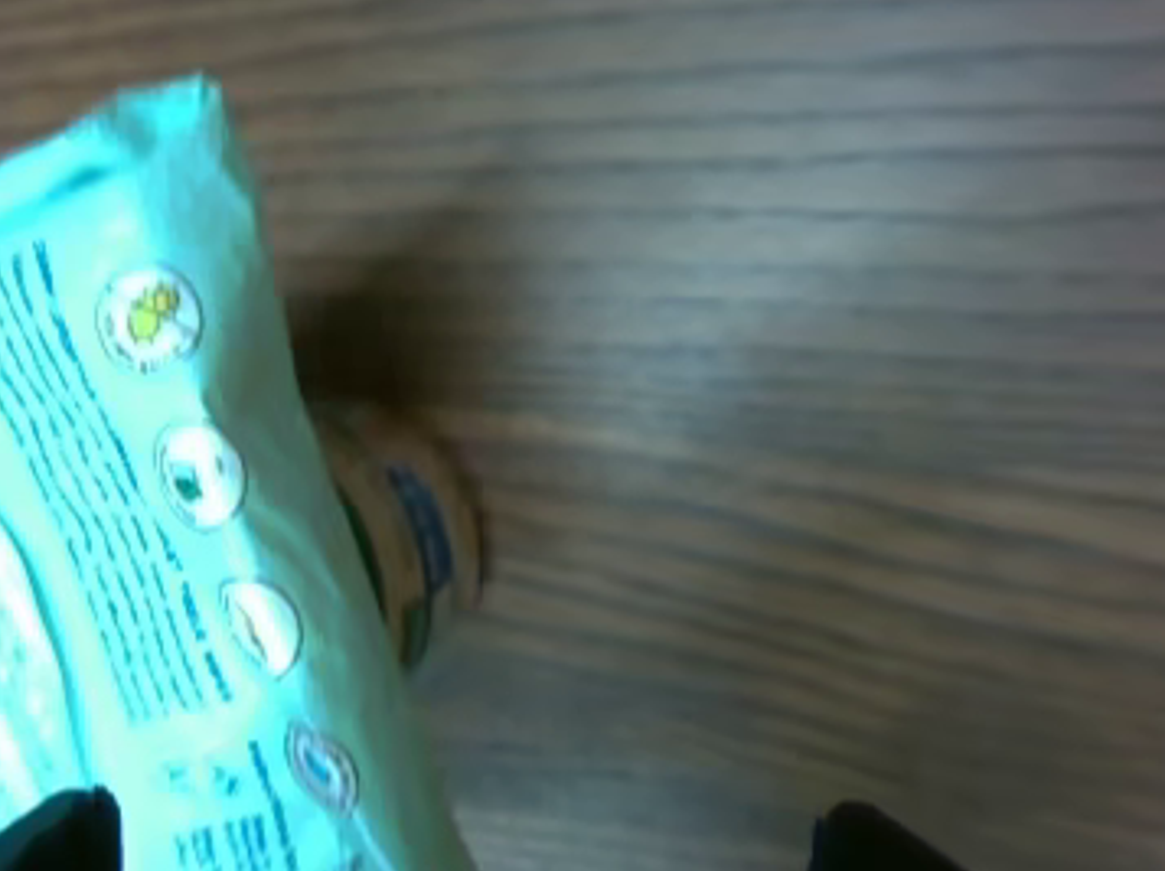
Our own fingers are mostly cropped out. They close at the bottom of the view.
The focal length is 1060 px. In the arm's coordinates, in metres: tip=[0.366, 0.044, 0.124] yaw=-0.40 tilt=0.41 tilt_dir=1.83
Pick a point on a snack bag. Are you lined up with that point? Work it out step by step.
Snack bag: pixel (86, 536)
Where the gripper would land: (638, 564)
Error right in the picture ~ -0.056 m
Error up in the picture ~ 0.022 m
Picture right, in the arm's axes = (cos(yaw), sin(yaw)) = (cos(-0.40), sin(-0.40)) = (0.921, -0.389)
Picture up, in the arm's axes = (-sin(yaw), cos(yaw)) = (0.389, 0.921)
Move = error right * picture right + error up * picture up = -0.056 * (0.921, -0.389) + 0.022 * (0.389, 0.921) = (-0.043, 0.042) m
New position = tip + move = (0.366, 0.044) + (-0.043, 0.042) = (0.323, 0.086) m
Length of the move = sqrt((-0.043)**2 + 0.042**2) = 0.060 m
Lined up (within 0.02 m)? 0.060 >= 0.02, so no
